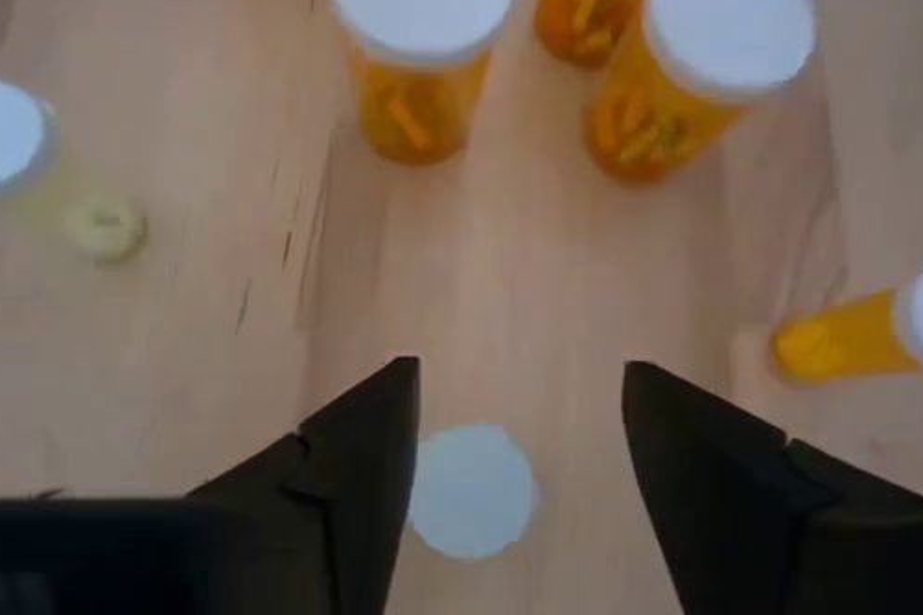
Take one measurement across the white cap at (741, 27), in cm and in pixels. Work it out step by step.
True size ≈ 4.5 cm
Edge pixels: (643, 27), (815, 27)
Apparent size = 815 - 643 = 172 px
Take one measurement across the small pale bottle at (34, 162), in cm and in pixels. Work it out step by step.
True size ≈ 2.4 cm
Edge pixels: (11, 213), (55, 118)
Apparent size = √((55 - 11)² + (213 - 118)²) = 105 px
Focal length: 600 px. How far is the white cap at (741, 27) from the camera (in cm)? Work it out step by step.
Depth = focal length × true size / apparent size = 600 × 4.5 / 172 = 15.7 cm
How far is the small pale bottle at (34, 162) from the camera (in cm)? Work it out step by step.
Depth = focal length × true size / apparent size = 600 × 2.4 / 105 = 13.7 cm
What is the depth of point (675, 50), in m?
0.151
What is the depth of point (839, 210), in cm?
22.3
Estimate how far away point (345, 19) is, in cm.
14.1
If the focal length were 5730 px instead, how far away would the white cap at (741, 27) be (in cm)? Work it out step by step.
Depth = focal length × true size / apparent size = 5730 × 4.5 / 172 = 149.9 cm
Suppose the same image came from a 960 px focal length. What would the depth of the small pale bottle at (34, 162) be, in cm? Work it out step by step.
Depth = focal length × true size / apparent size = 960 × 2.4 / 105 = 21.9 cm
